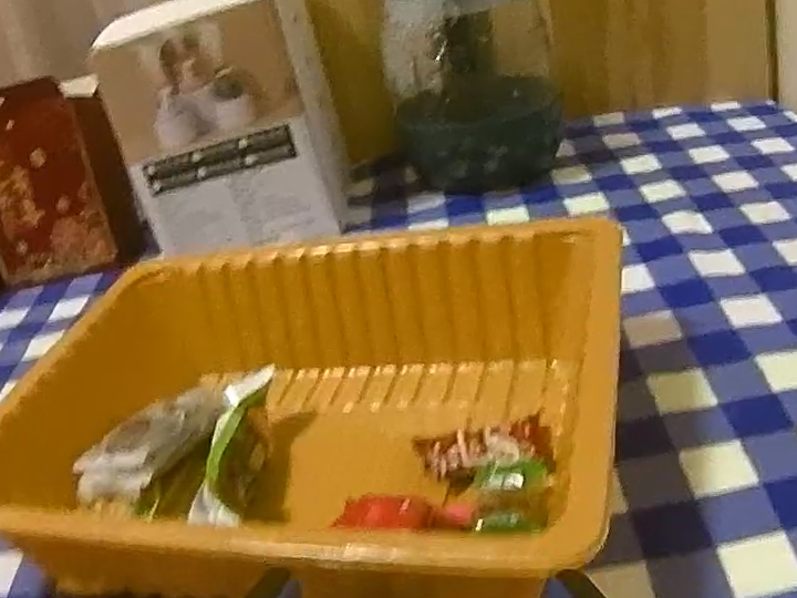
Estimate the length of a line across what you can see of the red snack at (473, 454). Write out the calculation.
Actual size: about 5.4 cm
Edge pixels: (424, 465), (550, 438)
Size in pixels = sqrt((550 - 424)^2 + (465 - 438)^2) = 129 px
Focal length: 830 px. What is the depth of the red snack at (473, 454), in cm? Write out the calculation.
Distance = focal length * actual size / size in pixels = 830 * 5.4 / 129 = 34.7 cm
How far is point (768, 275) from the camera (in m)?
0.43
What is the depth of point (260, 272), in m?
0.42
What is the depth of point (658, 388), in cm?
37.3
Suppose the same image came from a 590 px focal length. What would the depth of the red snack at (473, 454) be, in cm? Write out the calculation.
Distance = focal length * actual size / size in pixels = 590 * 5.4 / 129 = 24.7 cm
